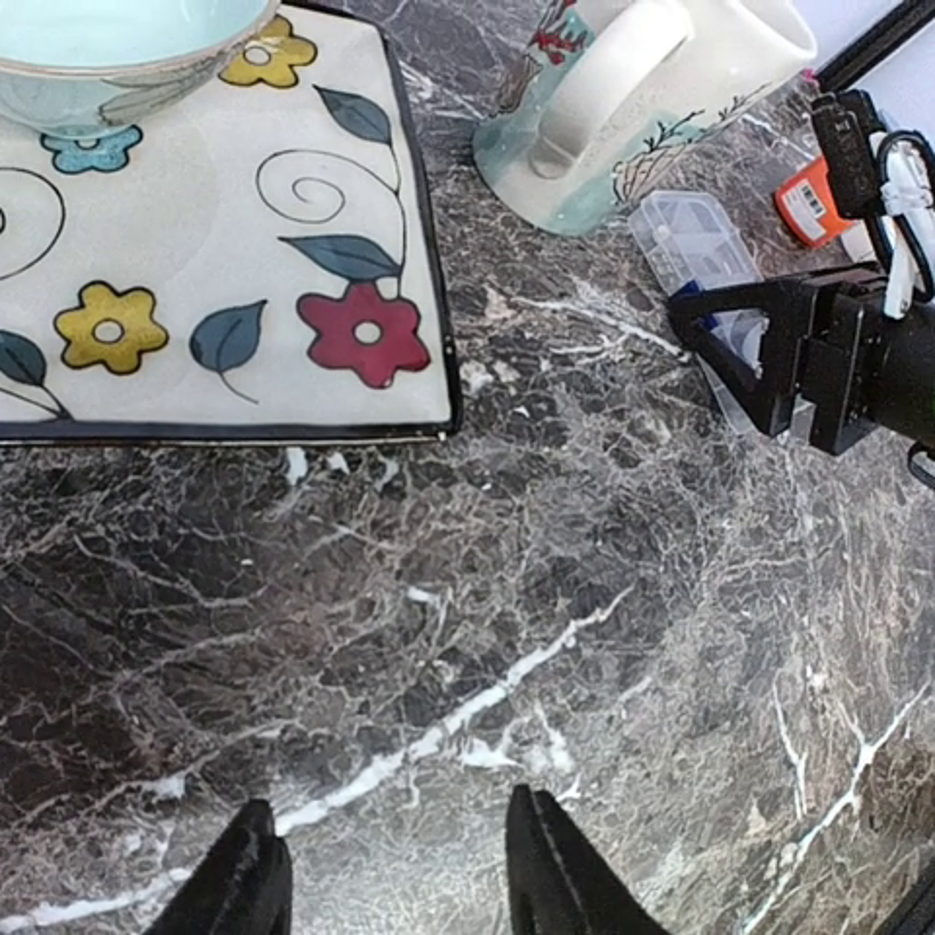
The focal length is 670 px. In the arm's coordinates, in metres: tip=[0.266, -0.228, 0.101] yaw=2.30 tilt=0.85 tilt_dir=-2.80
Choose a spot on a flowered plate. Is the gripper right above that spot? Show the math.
Flowered plate: pixel (213, 273)
Going straight down, the gripper lands at: (269, 770)
Offset right in the picture ≈ -0.027 m
Offset up in the picture ≈ 0.148 m
Picture right, in the arm's axes = (cos(yaw), sin(yaw)) = (cos(2.30), sin(2.30)) = (-0.666, 0.746)
Picture up, in the arm's axes = (-sin(yaw), cos(yaw)) = (-0.746, -0.666)
Move = offset right · picture right + offset up · picture up = -0.027 · (-0.666, 0.746) + 0.148 · (-0.746, -0.666) = (-0.092, -0.119) m
Goal = tip + move = (0.266, -0.228) + (-0.092, -0.119) = (0.174, -0.347) m
Distance to move = √((-0.092)² + (-0.119)²) = 0.150 m
Lined up (within 0.02 m)? 0.150 ≥ 0.02, so no
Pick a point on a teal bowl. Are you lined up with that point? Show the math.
Teal bowl: pixel (74, 69)
Going straight down, the gripper lands at: (269, 770)
Offset right in the picture ≈ -0.078 m
Offset up in the picture ≈ 0.162 m
Picture right, in the arm's axes = (cos(yaw), sin(yaw)) = (cos(2.30), sin(2.30)) = (-0.666, 0.746)
Picture up, in the arm's axes = (-sin(yaw), cos(yaw)) = (-0.746, -0.666)
Move = offset right · picture right + offset up · picture up = -0.078 · (-0.666, 0.746) + 0.162 · (-0.746, -0.666) = (-0.069, -0.166) m
Goal = tip + move = (0.266, -0.228) + (-0.069, -0.166) = (0.197, -0.394) m
Distance to move = √((-0.069)² + (-0.166)²) = 0.180 m
Lined up (within 0.02 m)? 0.180 ≥ 0.02, so no
